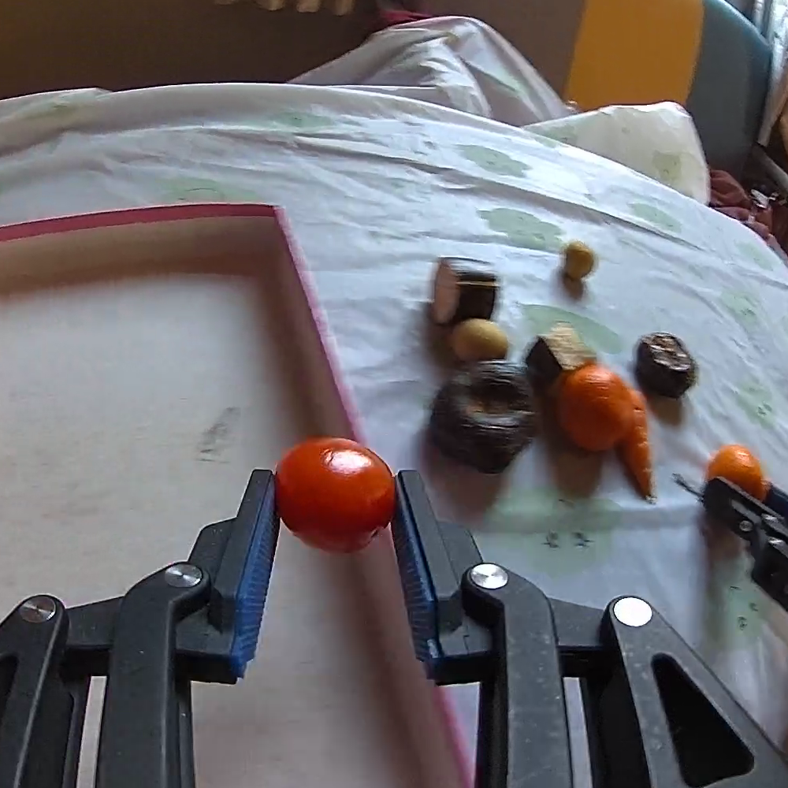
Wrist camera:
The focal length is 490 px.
In camera depth, does carrying the orange at (737, 470) to the small red tomato at (335, 492) take it farther from the lens or closer to the lens?
a: farther b: closer
Answer: b
For the pink-rimmed white tray at (93, 403) to reach the small red tomato at (335, 492), which depth direction relative to the camera is needed: farther or closer?
a: closer b: farther
Answer: a
Toward which side of the frame must the orange at (737, 470) be moved to get to the small red tomato at (335, 492)? Select left or right.
a: left b: right
Answer: a
Can you tell me if the pink-rimmed white tray at (93, 403) is right or left of the small red tomato at (335, 492) in this shot?
a: right b: left
Answer: b
Would you say the small red tomato at (335, 492) is wider than 40 mm?
a: Yes b: No
Answer: b
